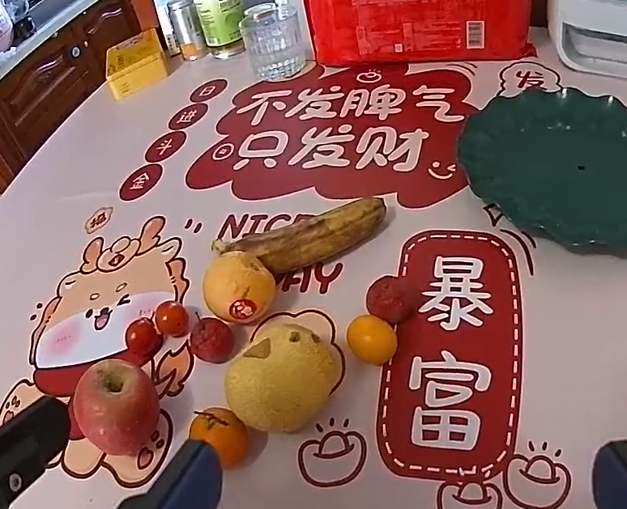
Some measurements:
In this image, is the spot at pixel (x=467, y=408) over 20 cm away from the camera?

yep

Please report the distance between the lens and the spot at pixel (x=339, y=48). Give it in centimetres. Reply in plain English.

Depth: 62.2 cm.

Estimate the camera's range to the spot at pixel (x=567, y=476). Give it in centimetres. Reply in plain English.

Approximately 25.0 cm.

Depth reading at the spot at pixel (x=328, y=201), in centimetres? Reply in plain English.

46.5 cm, roughly.

